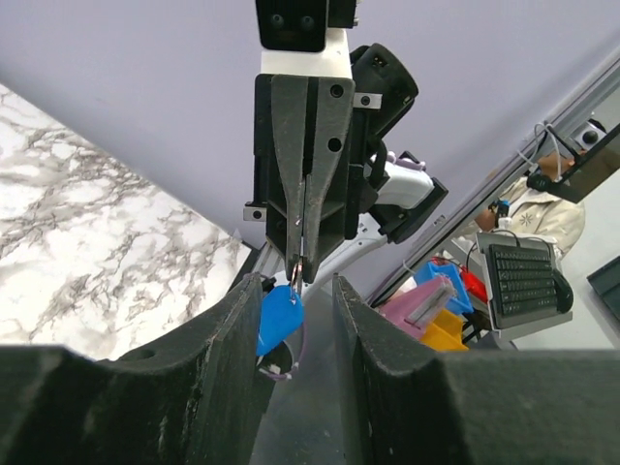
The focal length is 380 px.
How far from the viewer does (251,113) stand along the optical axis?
786 mm

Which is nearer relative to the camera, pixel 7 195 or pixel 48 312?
pixel 48 312

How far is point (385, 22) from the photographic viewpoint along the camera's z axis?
26.10 inches

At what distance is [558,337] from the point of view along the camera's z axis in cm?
249.4

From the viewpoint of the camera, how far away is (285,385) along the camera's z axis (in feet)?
2.248

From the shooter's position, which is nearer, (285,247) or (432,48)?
(285,247)

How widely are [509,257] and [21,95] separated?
108.1 cm

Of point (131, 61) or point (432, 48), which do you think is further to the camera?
point (131, 61)

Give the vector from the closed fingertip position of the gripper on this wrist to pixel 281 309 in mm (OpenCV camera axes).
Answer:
(-8, 16, 31)

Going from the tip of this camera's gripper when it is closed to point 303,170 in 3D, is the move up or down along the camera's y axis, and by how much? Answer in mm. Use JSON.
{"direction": "up", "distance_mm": 56}

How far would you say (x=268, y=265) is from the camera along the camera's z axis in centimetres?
88.7

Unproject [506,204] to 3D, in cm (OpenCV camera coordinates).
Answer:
(65.6, -10.9, 127.8)

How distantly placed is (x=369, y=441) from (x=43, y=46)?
1011 mm

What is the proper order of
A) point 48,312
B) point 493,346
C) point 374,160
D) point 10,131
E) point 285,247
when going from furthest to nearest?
1. point 493,346
2. point 10,131
3. point 48,312
4. point 374,160
5. point 285,247

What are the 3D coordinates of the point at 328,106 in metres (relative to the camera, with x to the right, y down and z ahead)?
(0.009, -0.076, 0.219)

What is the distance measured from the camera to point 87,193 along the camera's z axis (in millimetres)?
725

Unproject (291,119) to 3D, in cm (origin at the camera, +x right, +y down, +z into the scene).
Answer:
(-1.2, -6.8, 21.9)

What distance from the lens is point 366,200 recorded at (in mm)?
383

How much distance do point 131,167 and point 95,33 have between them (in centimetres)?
27.8

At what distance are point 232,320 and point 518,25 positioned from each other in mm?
753

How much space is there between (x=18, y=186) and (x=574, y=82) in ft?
3.244

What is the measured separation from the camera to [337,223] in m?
0.248

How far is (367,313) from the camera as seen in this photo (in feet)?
0.341

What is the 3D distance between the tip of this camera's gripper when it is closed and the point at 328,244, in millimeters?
87

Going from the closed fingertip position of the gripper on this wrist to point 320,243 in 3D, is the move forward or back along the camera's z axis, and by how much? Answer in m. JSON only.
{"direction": "forward", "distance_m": 0.078}

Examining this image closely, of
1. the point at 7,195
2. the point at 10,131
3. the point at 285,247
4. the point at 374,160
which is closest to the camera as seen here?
the point at 285,247

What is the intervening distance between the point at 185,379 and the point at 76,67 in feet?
3.129
